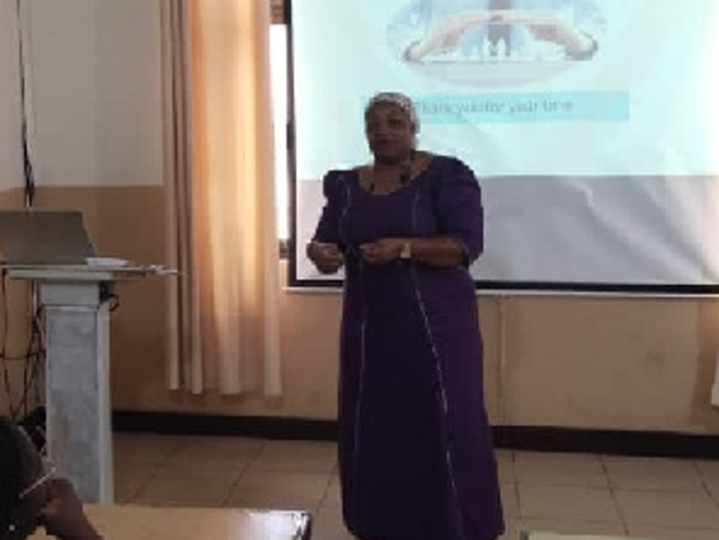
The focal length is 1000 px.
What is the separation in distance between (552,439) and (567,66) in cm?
158

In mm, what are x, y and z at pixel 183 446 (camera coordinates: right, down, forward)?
(-792, 786, 4516)

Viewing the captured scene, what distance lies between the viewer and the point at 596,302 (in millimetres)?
4305

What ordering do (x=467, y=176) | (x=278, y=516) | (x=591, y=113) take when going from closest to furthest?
1. (x=278, y=516)
2. (x=467, y=176)
3. (x=591, y=113)

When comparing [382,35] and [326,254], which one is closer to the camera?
[326,254]

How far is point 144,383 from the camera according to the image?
466 centimetres

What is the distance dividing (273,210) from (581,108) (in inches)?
53.2

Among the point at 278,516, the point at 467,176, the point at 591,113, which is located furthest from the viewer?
the point at 591,113

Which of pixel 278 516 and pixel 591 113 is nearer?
pixel 278 516

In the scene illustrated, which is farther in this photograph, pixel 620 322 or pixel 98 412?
pixel 620 322

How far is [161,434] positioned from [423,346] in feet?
6.87

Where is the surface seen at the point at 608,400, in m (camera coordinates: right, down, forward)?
(1.05, 0.55, 4.37)

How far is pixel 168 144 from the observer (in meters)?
4.20

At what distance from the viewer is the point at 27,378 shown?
176 inches

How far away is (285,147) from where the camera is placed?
14.2 ft

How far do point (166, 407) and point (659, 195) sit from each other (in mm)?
2369

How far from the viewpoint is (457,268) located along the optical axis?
9.85ft

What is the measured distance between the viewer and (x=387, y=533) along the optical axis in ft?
10.3

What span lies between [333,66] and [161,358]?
1552 mm

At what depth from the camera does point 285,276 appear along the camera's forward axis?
4440 mm

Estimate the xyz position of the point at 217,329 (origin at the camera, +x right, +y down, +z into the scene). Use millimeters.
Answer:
(-616, 255, 4332)

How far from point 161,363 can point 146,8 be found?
1612mm

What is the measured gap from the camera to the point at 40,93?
446cm
